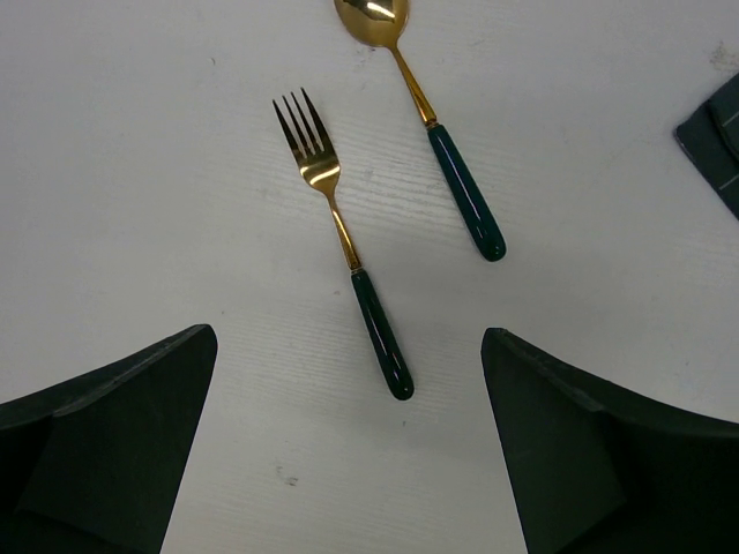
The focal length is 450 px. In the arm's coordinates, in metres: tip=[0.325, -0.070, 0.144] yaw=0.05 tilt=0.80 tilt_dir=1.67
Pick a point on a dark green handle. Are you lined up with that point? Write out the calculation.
Dark green handle: at (375, 317)
Going straight down, the gripper lands at: (366, 295)
Error right in the picture ~ 0.006 m
Error up in the picture ~ -0.013 m
Picture right, in the arm's axes = (cos(yaw), sin(yaw)) = (cos(0.05), sin(0.05)) = (0.999, 0.050)
Picture up, in the arm's axes = (-sin(yaw), cos(yaw)) = (-0.050, 0.999)
Move = error right * picture right + error up * picture up = 0.006 * (0.999, 0.050) + (-0.013) * (-0.050, 0.999) = (0.007, -0.013) m
Goal = tip + move = (0.325, -0.070) + (0.007, -0.013) = (0.332, -0.083) m
Distance to move = sqrt(0.007**2 + (-0.013)**2) = 0.015 m
Lined up (within 0.02 m)? 0.015 < 0.02, so yes
